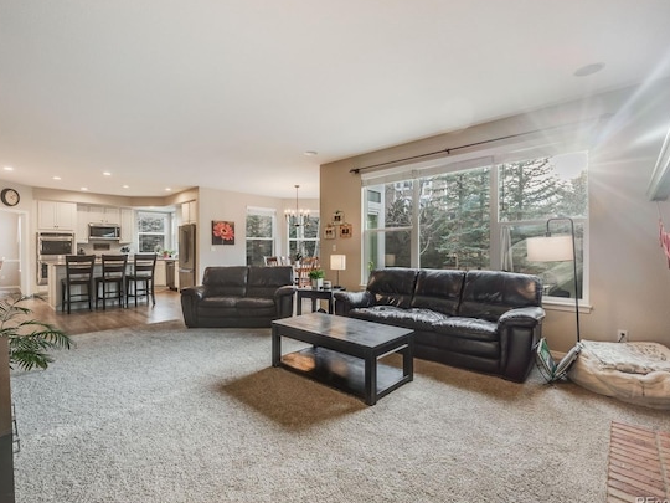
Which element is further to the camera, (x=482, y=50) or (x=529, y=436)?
(x=482, y=50)

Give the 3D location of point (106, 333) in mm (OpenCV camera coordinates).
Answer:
(-3031, 1081, 4288)

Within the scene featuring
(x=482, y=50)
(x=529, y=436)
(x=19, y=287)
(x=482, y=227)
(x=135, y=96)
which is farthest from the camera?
(x=19, y=287)

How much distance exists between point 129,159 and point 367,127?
4045mm

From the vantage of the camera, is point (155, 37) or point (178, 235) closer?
point (155, 37)

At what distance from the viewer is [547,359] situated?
117 inches

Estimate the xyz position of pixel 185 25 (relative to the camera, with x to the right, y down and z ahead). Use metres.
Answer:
(-1.01, -1.51, 2.18)

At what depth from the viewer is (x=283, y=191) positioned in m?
8.72

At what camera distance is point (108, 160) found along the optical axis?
547 cm

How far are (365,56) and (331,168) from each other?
10.6ft

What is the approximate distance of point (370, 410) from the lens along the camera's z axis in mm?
2405

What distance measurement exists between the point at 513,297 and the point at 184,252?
24.6ft

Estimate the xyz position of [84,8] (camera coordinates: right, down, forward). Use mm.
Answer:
(-1543, -1498, 1974)

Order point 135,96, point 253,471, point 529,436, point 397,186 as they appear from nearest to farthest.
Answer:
point 253,471
point 529,436
point 135,96
point 397,186

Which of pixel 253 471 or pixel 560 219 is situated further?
pixel 560 219

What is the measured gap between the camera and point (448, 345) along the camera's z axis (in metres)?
3.27

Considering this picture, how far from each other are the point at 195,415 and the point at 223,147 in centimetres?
380

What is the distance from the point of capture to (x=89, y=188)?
7901 mm

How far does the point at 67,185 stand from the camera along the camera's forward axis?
24.8ft

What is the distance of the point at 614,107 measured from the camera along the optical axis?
334 cm

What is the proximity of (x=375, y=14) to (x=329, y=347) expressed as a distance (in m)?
2.41

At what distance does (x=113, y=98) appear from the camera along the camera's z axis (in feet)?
10.5

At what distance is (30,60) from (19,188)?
6.79m
